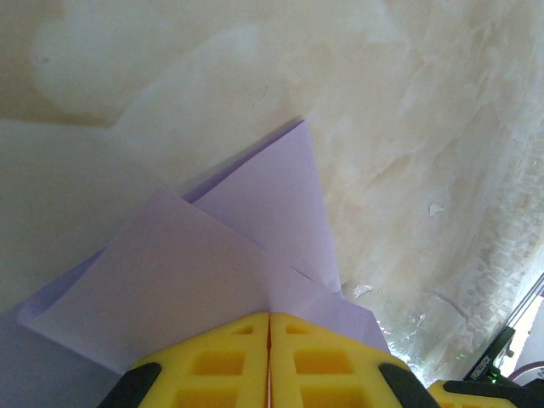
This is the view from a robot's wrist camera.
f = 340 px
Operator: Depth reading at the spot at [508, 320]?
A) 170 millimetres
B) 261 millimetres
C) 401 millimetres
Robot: C
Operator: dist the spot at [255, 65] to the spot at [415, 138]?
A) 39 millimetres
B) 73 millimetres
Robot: B
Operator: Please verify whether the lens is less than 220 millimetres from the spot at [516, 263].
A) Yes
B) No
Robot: B
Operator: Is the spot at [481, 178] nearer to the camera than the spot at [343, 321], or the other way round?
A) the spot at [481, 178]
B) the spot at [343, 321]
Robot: B
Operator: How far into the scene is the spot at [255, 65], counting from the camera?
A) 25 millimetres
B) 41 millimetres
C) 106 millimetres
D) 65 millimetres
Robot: D
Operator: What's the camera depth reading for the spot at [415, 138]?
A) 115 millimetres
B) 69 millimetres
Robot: A
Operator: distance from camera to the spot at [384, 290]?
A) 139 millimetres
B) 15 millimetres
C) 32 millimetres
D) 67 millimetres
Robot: A
